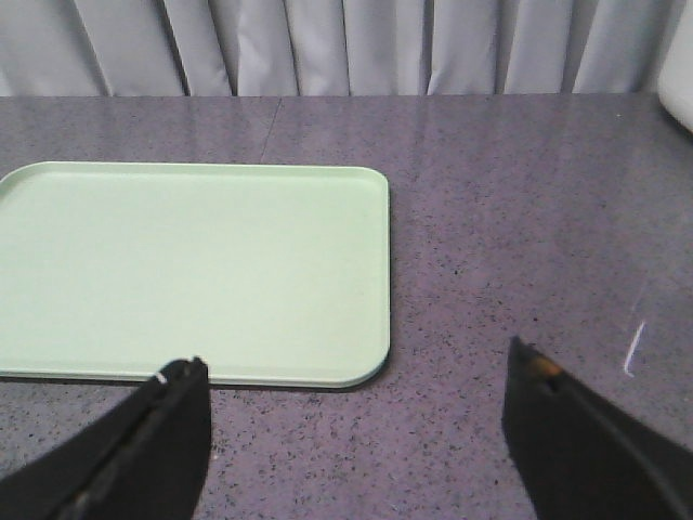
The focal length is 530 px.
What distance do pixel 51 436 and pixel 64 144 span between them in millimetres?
399

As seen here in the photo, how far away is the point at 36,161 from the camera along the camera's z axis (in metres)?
0.578

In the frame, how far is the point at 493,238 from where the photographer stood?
45.3cm

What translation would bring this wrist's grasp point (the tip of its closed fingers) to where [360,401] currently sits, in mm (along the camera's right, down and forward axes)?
(7, 62, 211)

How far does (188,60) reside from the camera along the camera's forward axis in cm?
69.1

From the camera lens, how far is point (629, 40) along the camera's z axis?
0.653 metres

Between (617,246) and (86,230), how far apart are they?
0.452 m

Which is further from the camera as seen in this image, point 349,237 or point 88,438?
point 349,237

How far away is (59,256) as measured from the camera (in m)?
0.443

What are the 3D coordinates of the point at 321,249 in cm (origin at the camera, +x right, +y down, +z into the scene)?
(-1.8, 0.2, 44.4)

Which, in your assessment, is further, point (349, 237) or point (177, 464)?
point (349, 237)

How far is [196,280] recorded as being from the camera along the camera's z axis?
417 millimetres

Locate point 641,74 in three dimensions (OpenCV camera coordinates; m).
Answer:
(0.378, -0.219, 0.681)

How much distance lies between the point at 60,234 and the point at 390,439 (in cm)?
34.0

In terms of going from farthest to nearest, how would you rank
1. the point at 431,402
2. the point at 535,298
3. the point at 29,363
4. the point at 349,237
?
1. the point at 349,237
2. the point at 535,298
3. the point at 29,363
4. the point at 431,402

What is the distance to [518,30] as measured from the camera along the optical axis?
0.646 metres

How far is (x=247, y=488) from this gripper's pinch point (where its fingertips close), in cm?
20.3

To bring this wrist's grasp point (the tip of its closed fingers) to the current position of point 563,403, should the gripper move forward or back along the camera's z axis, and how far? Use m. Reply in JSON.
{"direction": "back", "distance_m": 0.028}

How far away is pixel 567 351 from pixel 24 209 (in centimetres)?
47.9

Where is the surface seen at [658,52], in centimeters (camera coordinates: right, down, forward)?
(38.9, -24.0, 66.2)

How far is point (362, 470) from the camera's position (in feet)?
0.959

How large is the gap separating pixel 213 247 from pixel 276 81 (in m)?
0.336

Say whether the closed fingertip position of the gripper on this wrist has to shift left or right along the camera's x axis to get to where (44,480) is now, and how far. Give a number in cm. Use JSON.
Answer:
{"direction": "left", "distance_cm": 4.2}

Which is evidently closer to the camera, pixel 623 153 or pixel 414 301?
pixel 414 301

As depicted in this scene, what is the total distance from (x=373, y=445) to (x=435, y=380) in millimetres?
61

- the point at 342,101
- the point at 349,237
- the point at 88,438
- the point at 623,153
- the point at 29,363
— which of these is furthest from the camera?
the point at 342,101

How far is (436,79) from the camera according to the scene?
68.5cm
